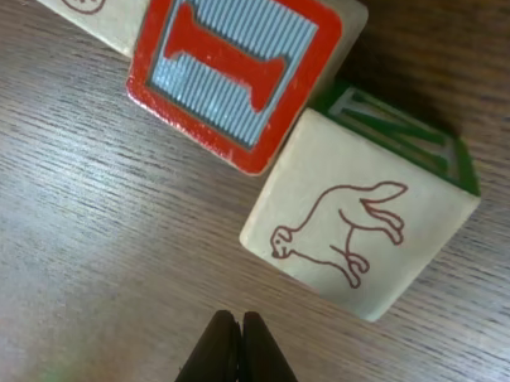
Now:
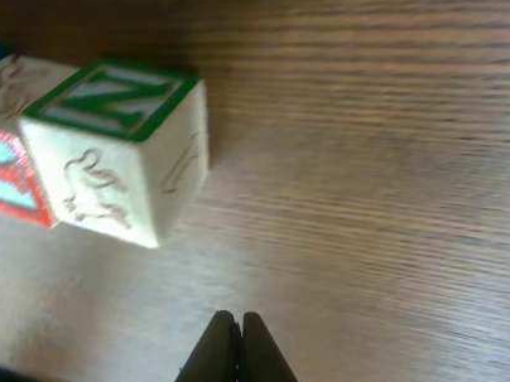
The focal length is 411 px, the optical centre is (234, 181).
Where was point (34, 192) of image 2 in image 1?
moved
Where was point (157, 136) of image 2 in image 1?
moved
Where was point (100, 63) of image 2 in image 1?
moved
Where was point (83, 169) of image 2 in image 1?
moved
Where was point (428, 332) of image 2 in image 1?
out of view
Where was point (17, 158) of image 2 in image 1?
moved
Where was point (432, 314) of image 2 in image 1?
out of view
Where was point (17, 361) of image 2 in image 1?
out of view
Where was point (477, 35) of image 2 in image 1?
out of view
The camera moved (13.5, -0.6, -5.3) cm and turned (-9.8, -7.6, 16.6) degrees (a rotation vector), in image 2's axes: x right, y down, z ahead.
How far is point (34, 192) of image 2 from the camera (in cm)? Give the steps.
Match in image 1: it moved, so can't triangulate
Estimated depth ~ 9.6 cm
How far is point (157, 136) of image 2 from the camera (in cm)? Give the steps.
Match in image 1: it moved, so can't triangulate
Estimated depth ~ 8.0 cm
